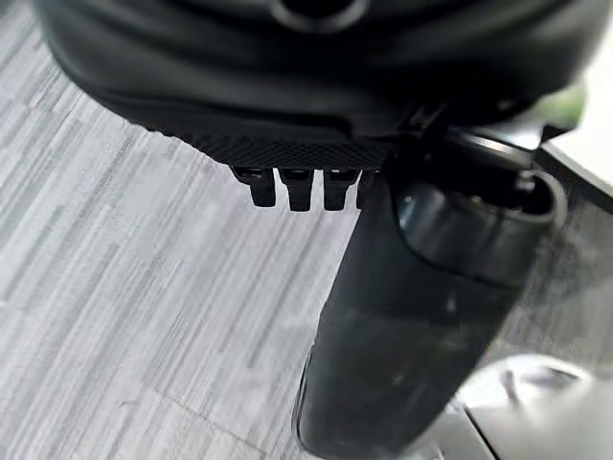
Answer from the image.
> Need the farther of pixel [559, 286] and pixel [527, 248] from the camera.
Pixel [559, 286]
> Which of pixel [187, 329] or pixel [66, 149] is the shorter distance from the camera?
Pixel [187, 329]
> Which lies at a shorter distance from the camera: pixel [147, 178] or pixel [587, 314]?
Pixel [587, 314]
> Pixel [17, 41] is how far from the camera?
0.910 meters
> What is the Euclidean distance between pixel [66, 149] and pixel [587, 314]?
1.252 meters
